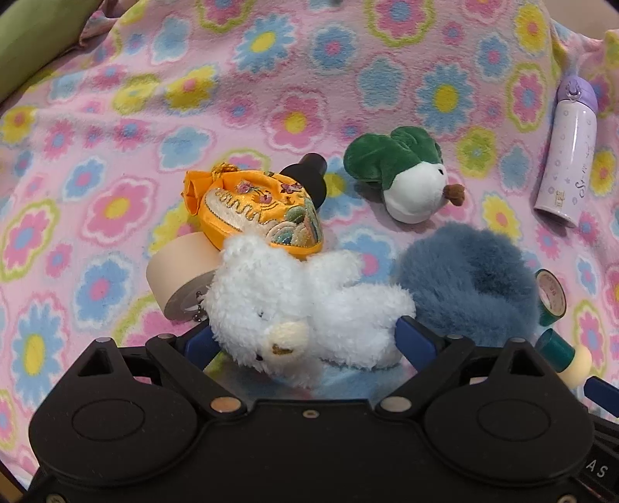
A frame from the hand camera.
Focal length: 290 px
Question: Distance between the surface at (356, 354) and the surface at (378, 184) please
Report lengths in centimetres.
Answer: approx. 13.5 centimetres

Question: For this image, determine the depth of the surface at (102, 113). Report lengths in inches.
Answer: approx. 8.4 inches

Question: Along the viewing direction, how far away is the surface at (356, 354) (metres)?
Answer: approx. 0.131 metres

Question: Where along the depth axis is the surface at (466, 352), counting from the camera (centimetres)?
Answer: approx. 8.1 centimetres

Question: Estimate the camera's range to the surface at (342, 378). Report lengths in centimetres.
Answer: approx. 14.7 centimetres

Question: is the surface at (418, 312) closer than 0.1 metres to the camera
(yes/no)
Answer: no

